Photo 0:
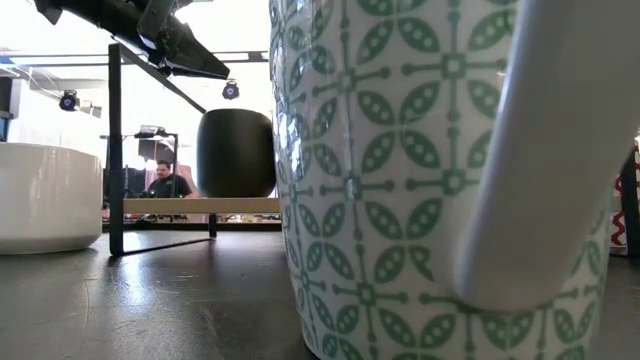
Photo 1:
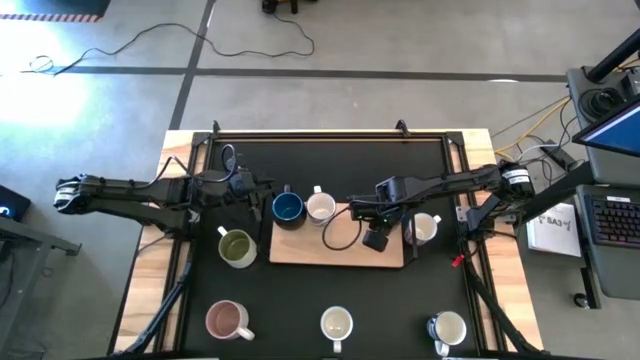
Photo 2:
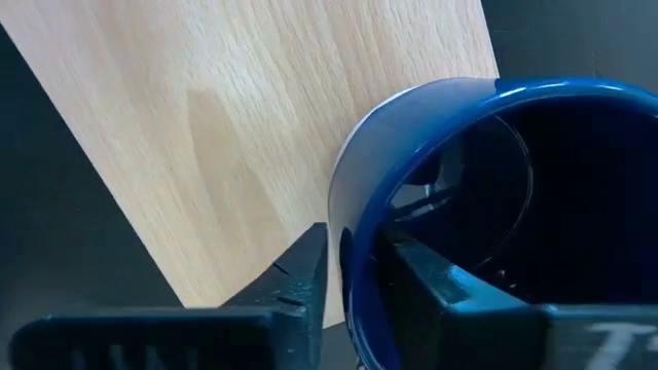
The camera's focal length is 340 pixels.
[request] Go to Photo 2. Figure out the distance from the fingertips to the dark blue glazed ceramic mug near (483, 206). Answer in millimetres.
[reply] Estimated at 92 millimetres.
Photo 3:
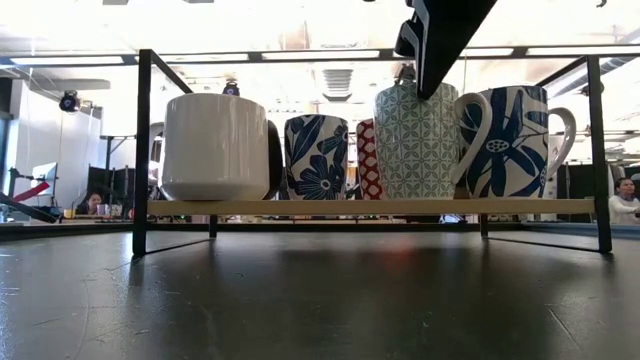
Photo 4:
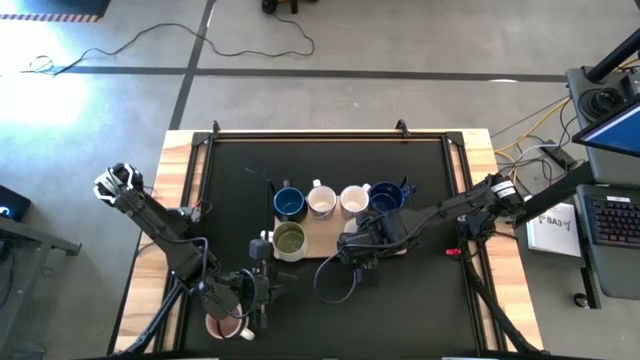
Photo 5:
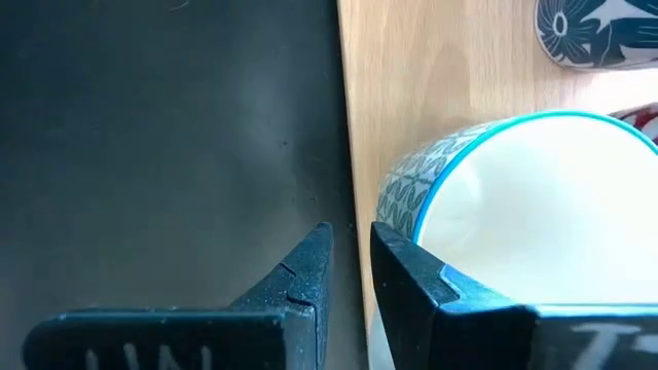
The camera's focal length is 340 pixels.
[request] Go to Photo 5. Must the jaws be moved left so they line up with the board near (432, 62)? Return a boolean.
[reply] False
